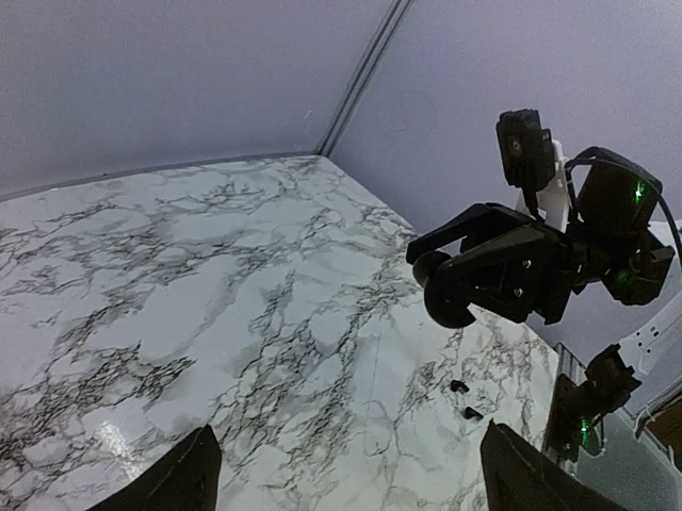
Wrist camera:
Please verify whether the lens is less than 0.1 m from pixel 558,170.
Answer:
no
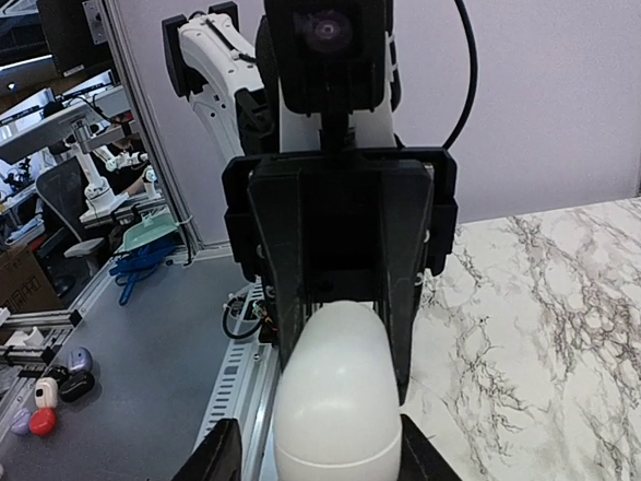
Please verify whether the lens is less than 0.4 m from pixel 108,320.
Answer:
no
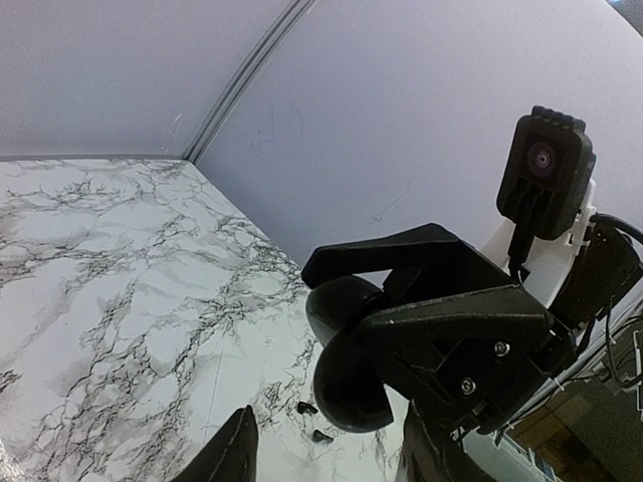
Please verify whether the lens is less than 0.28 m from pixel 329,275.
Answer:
yes
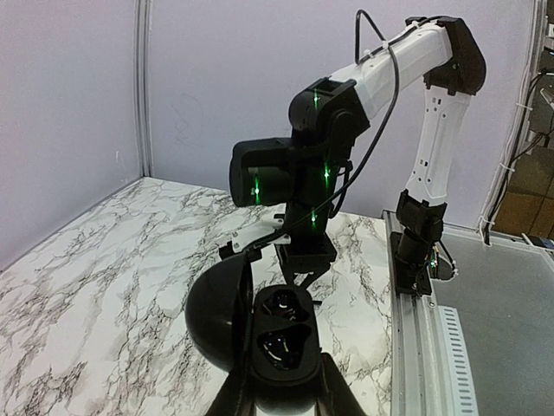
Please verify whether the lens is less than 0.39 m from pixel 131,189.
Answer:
no
